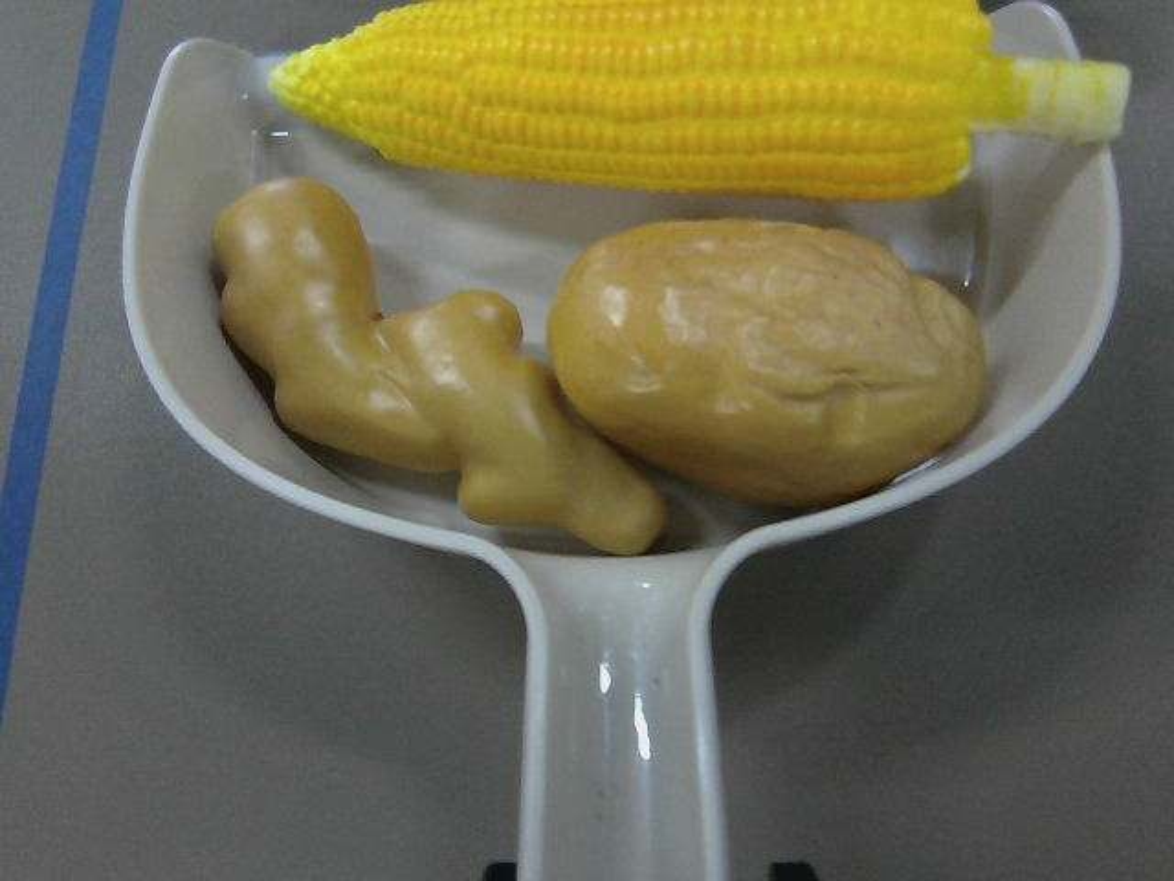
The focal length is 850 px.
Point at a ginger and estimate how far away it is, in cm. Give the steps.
Pixel: (422, 390)
Endpoints: (214, 249), (661, 529)
Size in the image = sqrt((661 - 214)**2 + (529 - 249)**2) = 527 px
Actual size ~ 12.6 cm
Depth = focal length * actual size / size in the image = 850 * 12.6 / 527 = 20.3 cm
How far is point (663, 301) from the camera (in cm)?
17.1
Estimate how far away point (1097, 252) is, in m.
0.179
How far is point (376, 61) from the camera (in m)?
0.209
